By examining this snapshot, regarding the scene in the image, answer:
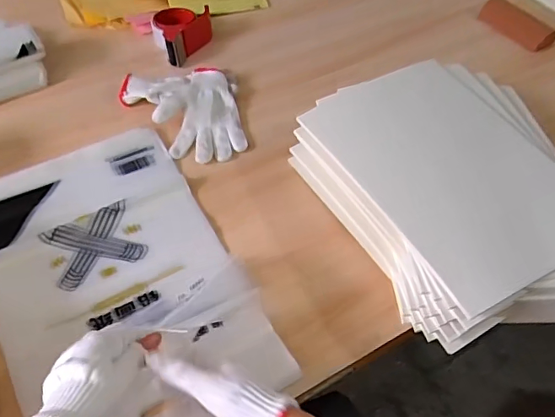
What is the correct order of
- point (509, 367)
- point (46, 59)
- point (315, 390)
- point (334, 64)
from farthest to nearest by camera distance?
1. point (509, 367)
2. point (334, 64)
3. point (46, 59)
4. point (315, 390)

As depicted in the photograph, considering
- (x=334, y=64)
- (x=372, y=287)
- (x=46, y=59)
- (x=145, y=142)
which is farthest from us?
(x=334, y=64)

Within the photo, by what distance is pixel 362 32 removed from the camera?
3.435 feet

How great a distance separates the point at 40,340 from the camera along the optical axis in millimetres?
584

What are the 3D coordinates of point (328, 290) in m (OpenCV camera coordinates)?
(0.069, 0.111, 0.650)

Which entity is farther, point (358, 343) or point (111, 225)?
point (111, 225)

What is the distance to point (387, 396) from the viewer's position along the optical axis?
140.0cm

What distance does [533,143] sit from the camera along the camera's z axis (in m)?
0.699

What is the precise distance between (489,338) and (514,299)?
3.241 ft

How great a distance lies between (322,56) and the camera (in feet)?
3.364

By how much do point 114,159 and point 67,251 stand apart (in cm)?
17.7

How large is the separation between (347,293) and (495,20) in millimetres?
791

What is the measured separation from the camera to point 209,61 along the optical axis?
3.192 ft

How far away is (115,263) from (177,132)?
0.262m

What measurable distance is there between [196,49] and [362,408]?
1076 millimetres

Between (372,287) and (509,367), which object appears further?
(509,367)

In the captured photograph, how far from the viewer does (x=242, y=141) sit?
81.1 centimetres

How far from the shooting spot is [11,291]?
0.631 meters

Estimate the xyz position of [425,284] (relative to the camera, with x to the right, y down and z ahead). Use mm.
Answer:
(173, 89, 565)

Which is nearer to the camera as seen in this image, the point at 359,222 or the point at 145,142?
the point at 359,222

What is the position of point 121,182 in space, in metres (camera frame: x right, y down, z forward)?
(-0.244, -0.040, 0.751)

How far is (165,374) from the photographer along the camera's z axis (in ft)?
1.443

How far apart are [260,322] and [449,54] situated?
0.719m
